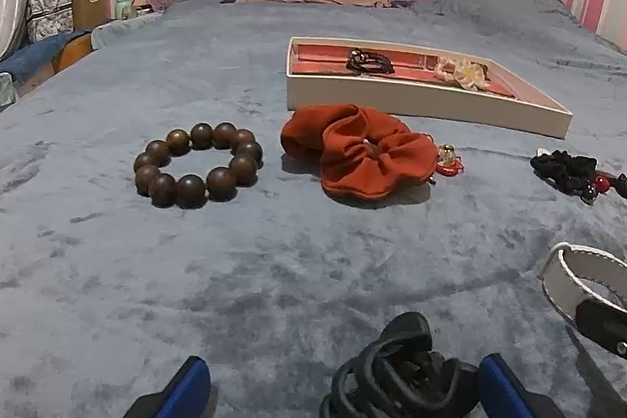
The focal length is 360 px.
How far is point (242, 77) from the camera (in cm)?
40.0
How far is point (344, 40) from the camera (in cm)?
48.0
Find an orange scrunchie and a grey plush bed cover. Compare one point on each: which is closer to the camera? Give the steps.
Orange scrunchie: at (394, 157), depth ~ 21.9 cm
Grey plush bed cover: at (35, 297), depth ~ 13.8 cm
Compare the depths: 13.8 < 21.9
Closer to the camera: grey plush bed cover
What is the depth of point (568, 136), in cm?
38.2
